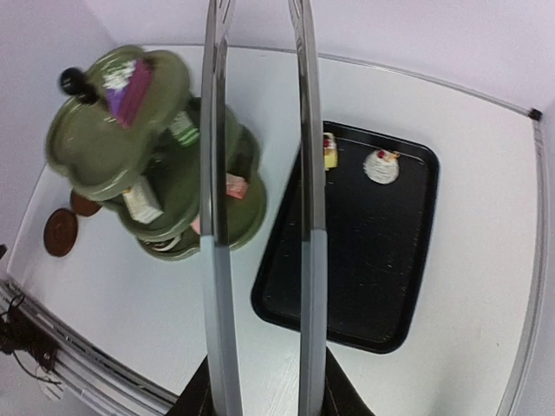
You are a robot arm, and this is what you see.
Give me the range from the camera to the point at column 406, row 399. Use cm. approximately 36.1 cm
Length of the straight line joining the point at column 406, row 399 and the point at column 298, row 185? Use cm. approximately 39.3 cm
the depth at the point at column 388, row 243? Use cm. approximately 44.2 cm
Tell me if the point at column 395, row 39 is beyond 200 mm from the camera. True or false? true
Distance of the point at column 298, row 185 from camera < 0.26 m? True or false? false
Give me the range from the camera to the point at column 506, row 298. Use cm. approximately 37.6 cm
